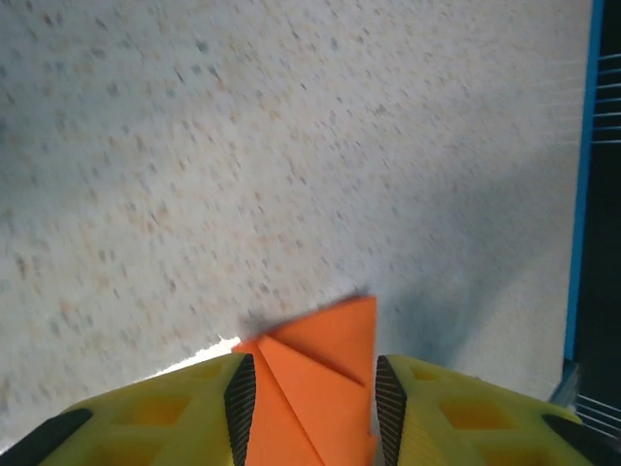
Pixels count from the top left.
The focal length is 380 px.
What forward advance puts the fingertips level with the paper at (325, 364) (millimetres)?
89 mm
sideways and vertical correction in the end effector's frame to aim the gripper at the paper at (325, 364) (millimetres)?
6 mm right, 90 mm down
